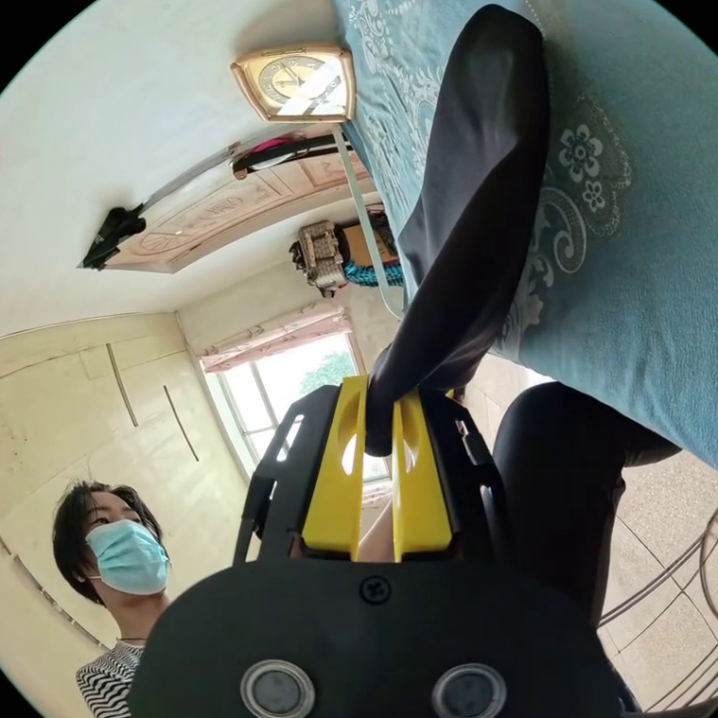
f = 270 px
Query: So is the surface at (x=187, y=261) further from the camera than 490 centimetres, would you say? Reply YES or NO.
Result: NO
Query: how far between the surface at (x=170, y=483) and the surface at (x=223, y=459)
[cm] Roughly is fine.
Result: about 122 centimetres
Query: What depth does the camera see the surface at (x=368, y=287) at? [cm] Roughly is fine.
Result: about 351 centimetres
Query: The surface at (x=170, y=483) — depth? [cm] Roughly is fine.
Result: about 282 centimetres
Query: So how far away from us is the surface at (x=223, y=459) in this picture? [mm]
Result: about 4024 millimetres
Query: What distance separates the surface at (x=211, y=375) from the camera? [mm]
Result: about 4027 millimetres
